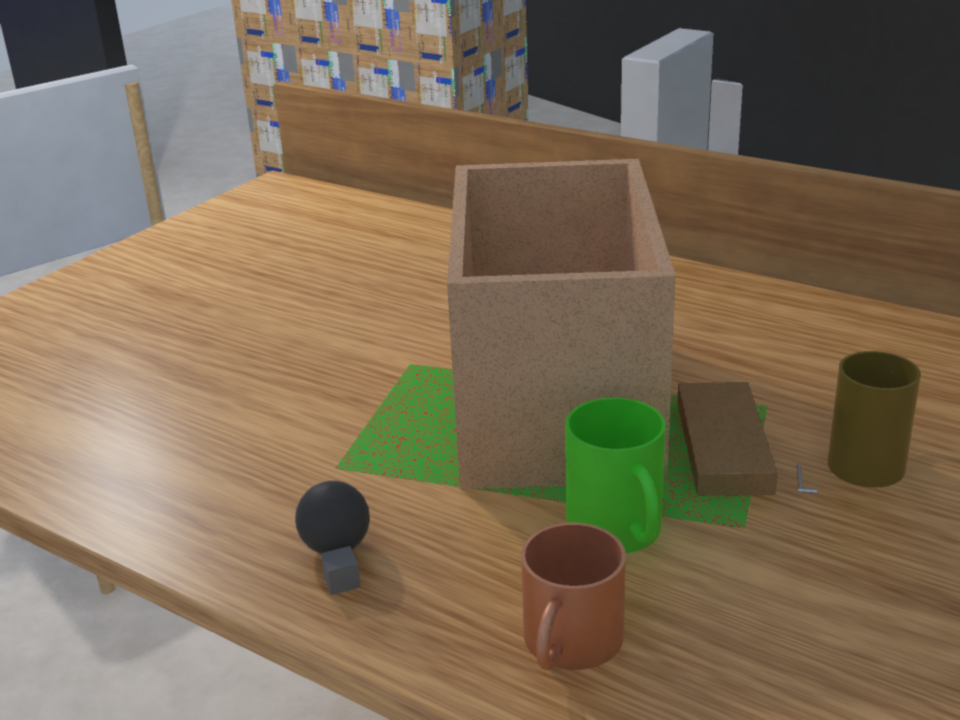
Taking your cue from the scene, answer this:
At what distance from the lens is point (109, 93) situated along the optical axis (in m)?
2.295

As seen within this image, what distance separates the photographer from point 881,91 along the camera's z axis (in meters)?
3.591

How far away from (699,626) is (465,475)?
28.0 cm

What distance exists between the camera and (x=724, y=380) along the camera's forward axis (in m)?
1.304

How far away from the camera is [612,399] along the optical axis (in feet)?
3.507

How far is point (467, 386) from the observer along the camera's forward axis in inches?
42.91

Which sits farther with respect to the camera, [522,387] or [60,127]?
[60,127]

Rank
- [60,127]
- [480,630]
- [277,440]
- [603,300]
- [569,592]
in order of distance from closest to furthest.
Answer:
[569,592] < [480,630] < [603,300] < [277,440] < [60,127]

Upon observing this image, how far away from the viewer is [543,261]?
134.2 cm

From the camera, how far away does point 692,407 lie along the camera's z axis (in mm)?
1209

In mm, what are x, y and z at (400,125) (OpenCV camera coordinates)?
(-122, -360, 1816)

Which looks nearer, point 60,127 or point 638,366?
point 638,366

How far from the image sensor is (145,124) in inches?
92.72

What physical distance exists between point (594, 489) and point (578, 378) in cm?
11.4

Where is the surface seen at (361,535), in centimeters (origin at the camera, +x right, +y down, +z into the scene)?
(-10.5, 15.5, 104.6)

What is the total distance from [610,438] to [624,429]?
17 mm

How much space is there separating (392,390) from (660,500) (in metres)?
0.380
